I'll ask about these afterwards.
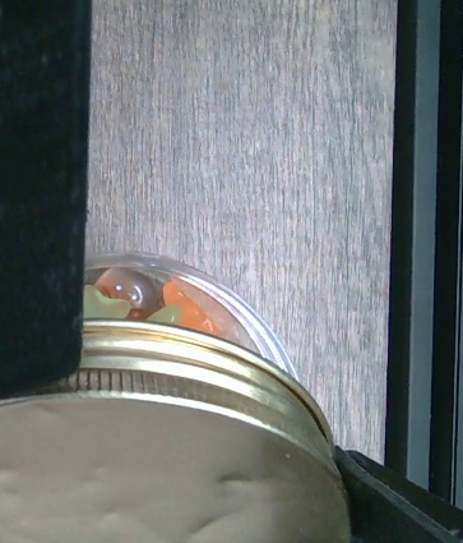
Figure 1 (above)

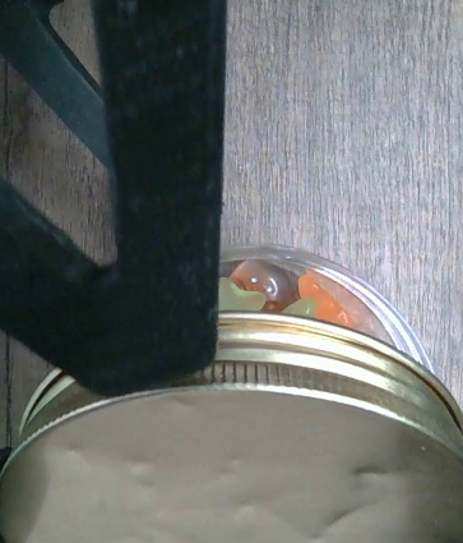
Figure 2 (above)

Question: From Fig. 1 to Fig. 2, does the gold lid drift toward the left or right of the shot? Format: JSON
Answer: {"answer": "right"}

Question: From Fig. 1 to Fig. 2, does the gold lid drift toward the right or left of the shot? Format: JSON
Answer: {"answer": "right"}

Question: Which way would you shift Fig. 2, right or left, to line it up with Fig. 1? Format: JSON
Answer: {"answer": "left"}

